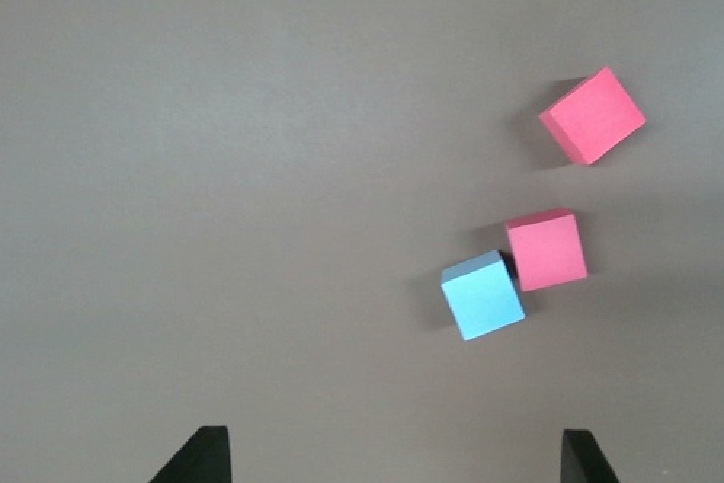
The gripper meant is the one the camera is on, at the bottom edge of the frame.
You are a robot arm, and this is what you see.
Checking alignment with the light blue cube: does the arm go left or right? Right.
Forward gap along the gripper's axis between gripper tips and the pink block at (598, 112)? 339mm.
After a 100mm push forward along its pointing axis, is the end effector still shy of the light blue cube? Yep.
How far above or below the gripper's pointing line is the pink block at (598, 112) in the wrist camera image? Up 151mm.
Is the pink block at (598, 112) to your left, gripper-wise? Nope.
